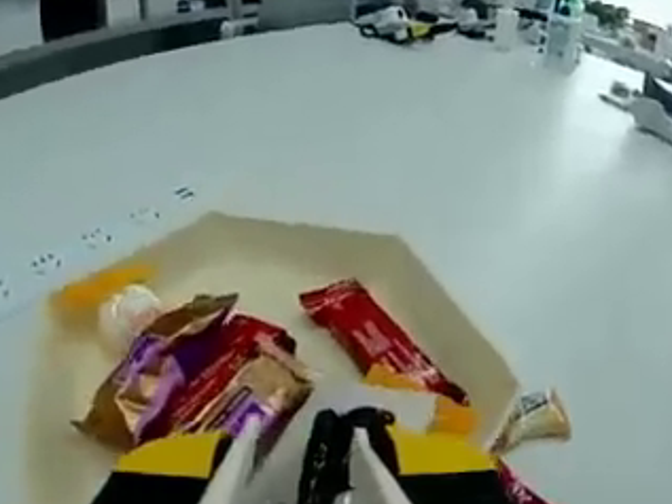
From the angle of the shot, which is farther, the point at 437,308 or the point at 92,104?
the point at 92,104

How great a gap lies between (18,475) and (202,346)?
107 millimetres

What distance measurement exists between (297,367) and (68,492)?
0.350 feet

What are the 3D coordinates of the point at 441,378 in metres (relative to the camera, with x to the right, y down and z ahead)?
(0.046, 0.054, 0.182)

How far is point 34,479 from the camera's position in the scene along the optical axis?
11.6cm

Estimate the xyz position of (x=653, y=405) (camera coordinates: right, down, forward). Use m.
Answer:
(0.175, 0.085, 0.188)

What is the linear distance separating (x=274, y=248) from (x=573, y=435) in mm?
187

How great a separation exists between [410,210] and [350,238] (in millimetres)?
108

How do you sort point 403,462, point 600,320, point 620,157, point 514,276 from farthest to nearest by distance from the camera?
point 620,157
point 514,276
point 600,320
point 403,462

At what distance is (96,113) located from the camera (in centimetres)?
50.4

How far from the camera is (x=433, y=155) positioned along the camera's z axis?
42.4 cm

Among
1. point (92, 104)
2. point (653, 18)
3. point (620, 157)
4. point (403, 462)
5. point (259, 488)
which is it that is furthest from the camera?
point (653, 18)

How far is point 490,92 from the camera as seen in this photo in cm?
66.2

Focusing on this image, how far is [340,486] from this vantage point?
0.131 metres

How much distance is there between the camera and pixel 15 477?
0.138 m

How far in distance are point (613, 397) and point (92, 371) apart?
26.3 cm

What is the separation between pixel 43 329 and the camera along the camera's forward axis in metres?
0.173

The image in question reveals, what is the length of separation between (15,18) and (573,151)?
2006 mm

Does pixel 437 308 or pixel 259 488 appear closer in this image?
pixel 259 488

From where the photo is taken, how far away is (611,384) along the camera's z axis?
20.3 cm

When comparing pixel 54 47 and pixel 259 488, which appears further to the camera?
pixel 54 47

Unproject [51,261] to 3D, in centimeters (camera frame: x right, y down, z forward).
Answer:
(-19.0, 0.8, 25.7)

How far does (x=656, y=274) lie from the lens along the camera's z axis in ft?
0.934
